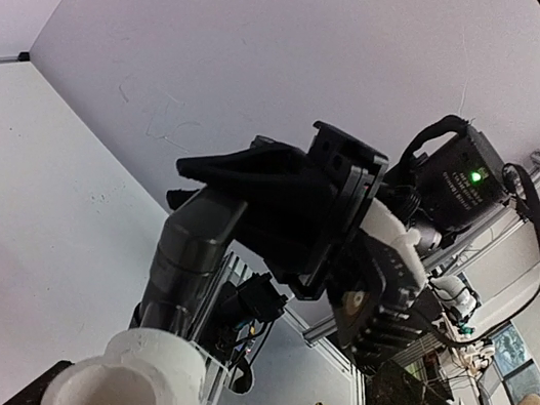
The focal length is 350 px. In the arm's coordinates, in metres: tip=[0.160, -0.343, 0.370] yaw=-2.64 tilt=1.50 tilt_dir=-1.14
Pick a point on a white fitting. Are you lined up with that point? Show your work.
White fitting: pixel (128, 401)
Going straight down, the gripper lands at: (202, 396)
Error right in the picture ≈ -0.022 m
Error up in the picture ≈ -0.009 m
Picture right, in the arm's axes = (cos(yaw), sin(yaw)) = (cos(-2.64), sin(-2.64)) = (-0.877, -0.481)
Picture up, in the arm's axes = (-sin(yaw), cos(yaw)) = (0.481, -0.877)
Move = error right · picture right + error up · picture up = -0.022 · (-0.877, -0.481) + (-0.009) · (0.481, -0.877) = (0.015, 0.018) m
Goal = tip + move = (0.160, -0.343) + (0.015, 0.018) = (0.175, -0.325) m
Distance to move = √(0.015² + 0.018²) = 0.023 m
Lined up (within 0.02 m)? 0.023 ≥ 0.02, so no
